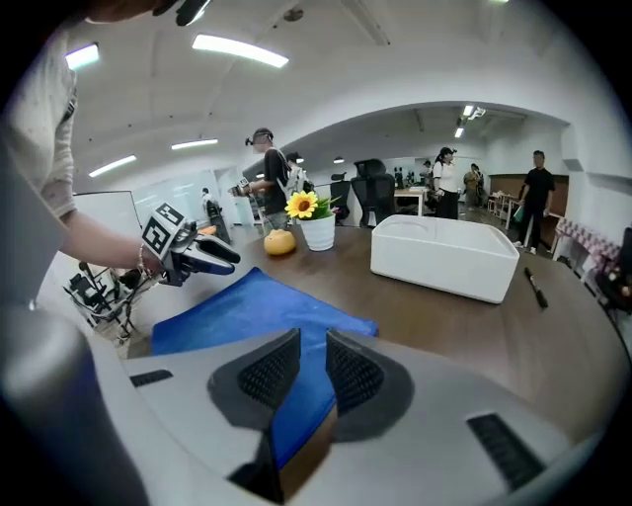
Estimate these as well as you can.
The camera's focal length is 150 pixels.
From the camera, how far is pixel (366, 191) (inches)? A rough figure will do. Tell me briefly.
Measured from the camera, pixel (366, 191) is 55 inches away.
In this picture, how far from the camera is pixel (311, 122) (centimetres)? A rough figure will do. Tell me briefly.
Looking through the camera, pixel (311, 122) is about 236 centimetres away.
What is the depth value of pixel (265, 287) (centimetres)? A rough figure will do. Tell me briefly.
From the viewpoint of this photo, pixel (265, 287) is 30 centimetres away.
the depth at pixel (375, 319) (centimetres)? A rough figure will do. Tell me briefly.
From where the picture was taken, pixel (375, 319) is about 20 centimetres away.
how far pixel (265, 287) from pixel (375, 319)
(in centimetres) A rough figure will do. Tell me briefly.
The estimated distance from pixel (375, 319) to pixel (265, 287) is 22 centimetres.
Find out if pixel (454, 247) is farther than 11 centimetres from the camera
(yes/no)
yes
